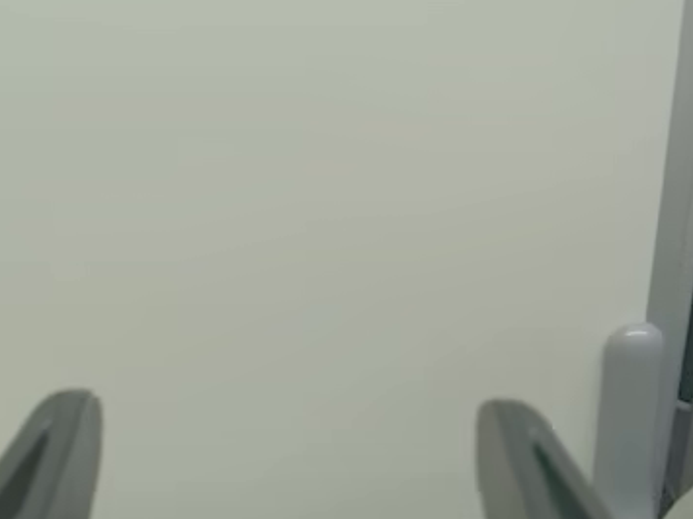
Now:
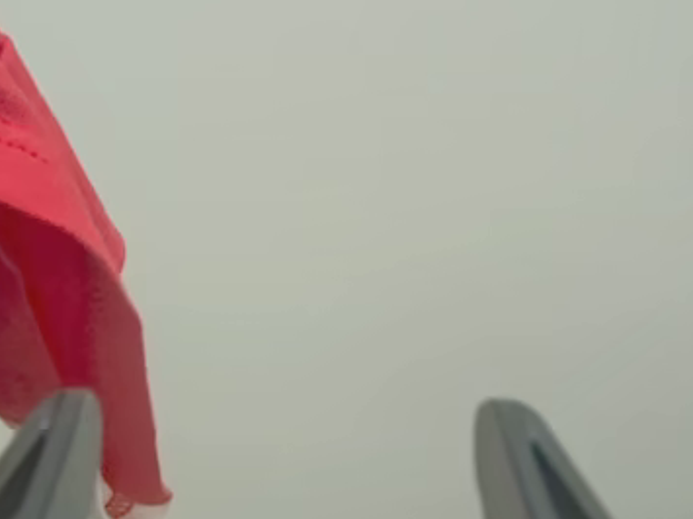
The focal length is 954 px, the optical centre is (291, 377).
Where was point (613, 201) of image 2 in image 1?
[441, 10]
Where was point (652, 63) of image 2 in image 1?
out of view
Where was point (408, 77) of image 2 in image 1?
out of view
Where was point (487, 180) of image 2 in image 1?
out of view
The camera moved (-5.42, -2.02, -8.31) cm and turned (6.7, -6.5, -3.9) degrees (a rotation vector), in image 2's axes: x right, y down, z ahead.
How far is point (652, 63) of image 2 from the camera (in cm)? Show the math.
Same point in image 1: out of view, so can't triangulate
Depth by eye ≈ 58.3 cm
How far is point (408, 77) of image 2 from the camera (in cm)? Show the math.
Same point in image 1: out of view, so can't triangulate
Depth by eye ≈ 60.7 cm
